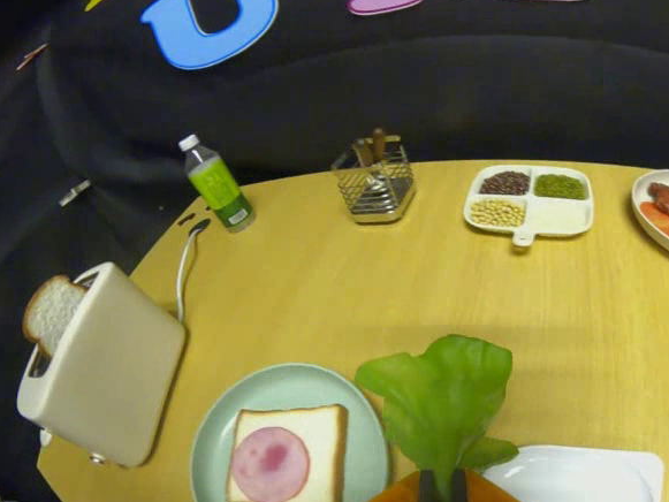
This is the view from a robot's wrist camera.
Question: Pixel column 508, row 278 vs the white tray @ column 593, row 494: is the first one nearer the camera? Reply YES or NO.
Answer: NO

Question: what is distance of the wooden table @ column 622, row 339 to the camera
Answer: ~26 cm

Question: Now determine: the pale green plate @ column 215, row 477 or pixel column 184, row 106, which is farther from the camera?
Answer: pixel column 184, row 106

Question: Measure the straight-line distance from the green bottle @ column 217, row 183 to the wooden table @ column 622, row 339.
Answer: ~65 cm

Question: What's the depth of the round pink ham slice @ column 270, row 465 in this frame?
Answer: ~27 cm

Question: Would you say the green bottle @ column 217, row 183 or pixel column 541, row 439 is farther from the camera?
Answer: the green bottle @ column 217, row 183

